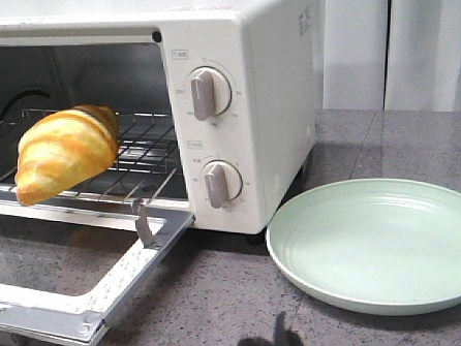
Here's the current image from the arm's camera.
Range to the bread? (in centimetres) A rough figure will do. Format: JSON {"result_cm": 42}
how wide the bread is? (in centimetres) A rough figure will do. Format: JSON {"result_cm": 6}
